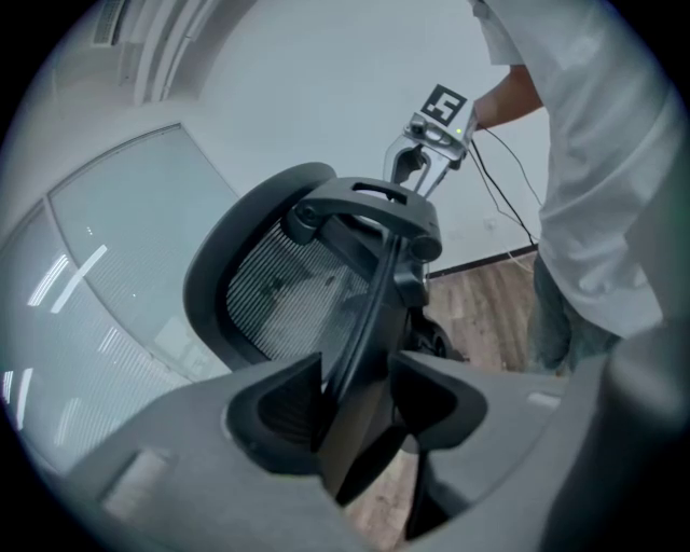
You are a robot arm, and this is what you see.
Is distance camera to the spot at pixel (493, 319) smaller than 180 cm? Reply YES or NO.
YES.
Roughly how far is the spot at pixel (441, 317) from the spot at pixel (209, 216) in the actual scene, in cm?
211.5 cm.
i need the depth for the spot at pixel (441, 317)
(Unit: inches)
50.2 in.
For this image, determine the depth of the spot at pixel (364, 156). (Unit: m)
1.031 m.
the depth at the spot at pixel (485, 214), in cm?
102.1 cm.
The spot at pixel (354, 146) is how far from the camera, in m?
0.994 m.
